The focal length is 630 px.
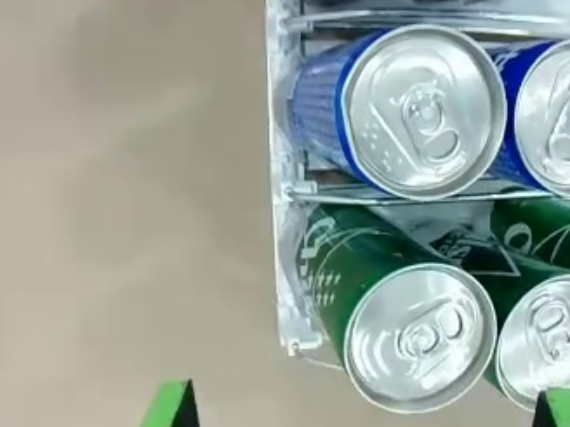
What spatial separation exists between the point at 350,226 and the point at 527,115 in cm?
9.2

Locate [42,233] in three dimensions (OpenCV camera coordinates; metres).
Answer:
(-0.126, 0.010, 0.309)

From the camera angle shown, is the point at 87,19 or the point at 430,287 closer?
the point at 430,287

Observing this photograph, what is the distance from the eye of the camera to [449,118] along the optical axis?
17.9cm

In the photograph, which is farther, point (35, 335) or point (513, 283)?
point (35, 335)

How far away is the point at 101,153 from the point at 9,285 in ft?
0.286

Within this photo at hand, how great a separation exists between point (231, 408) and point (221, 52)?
194mm

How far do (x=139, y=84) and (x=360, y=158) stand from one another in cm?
16.0

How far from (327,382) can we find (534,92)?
0.220 meters

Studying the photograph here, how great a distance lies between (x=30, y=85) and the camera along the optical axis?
293mm

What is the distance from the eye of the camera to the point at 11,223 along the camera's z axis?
30.5 centimetres

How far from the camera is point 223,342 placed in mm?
334

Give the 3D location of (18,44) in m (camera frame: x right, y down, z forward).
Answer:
(-0.135, -0.085, 0.288)

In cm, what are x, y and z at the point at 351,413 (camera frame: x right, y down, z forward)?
(3.8, 11.8, 35.4)

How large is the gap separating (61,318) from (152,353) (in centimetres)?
5.3

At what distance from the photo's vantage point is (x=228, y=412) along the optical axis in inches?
13.47

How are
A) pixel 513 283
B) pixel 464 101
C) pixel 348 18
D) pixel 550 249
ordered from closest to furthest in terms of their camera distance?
1. pixel 464 101
2. pixel 513 283
3. pixel 550 249
4. pixel 348 18

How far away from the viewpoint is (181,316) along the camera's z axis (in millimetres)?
328

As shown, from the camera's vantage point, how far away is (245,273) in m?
0.328

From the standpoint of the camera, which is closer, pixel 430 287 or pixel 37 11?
pixel 430 287

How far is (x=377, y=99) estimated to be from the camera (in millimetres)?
177

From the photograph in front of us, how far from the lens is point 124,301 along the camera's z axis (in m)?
0.322

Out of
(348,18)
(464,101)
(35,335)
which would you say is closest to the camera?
(464,101)
